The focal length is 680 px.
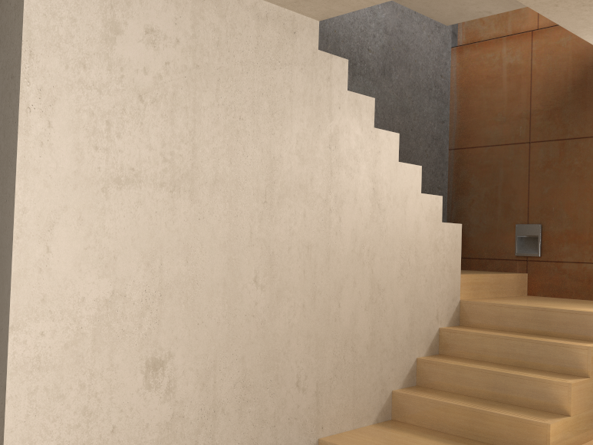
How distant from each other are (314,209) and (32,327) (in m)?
1.62

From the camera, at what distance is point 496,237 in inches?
224

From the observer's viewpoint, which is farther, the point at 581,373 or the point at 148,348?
the point at 581,373

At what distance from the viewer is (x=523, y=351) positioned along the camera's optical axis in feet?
13.5

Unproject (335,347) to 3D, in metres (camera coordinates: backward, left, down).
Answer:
(-3.88, -0.22, 0.72)

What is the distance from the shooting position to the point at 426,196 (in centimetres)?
449

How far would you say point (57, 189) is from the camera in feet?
9.06

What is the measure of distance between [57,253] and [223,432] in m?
1.21

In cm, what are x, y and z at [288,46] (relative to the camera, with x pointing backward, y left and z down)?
(-363, 4, -94)

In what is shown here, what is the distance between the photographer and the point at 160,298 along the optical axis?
309 cm

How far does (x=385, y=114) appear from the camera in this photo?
215 inches

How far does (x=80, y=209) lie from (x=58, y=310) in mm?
415

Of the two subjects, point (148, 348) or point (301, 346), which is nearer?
point (148, 348)

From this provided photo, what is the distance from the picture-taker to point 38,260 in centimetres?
271

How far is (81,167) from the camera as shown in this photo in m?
2.83

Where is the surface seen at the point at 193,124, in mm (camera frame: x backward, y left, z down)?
(-3210, 478, -456)

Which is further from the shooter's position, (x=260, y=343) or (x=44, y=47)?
(x=260, y=343)

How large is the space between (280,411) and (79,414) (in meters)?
1.12

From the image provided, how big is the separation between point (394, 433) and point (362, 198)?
1384mm

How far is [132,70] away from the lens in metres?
2.99

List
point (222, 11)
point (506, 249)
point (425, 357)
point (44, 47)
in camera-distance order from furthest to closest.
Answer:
point (506, 249)
point (425, 357)
point (222, 11)
point (44, 47)

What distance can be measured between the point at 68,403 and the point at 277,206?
1388mm

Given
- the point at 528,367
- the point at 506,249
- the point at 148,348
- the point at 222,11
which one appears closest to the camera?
the point at 148,348
